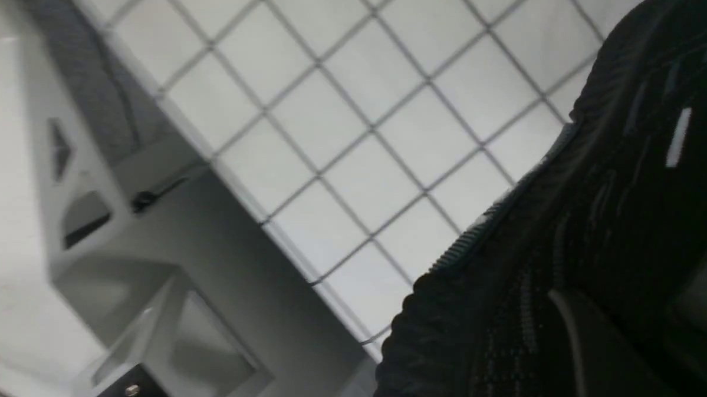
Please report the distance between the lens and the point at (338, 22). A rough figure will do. approximately 30 centimetres
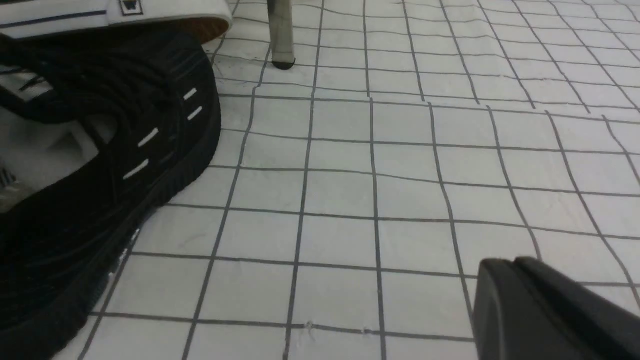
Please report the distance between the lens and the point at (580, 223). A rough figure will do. approximately 30 centimetres
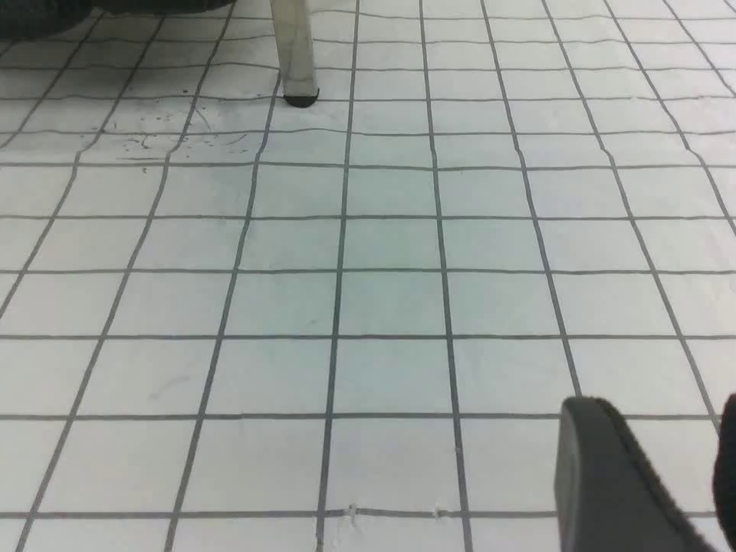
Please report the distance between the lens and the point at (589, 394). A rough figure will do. approximately 27 centimetres
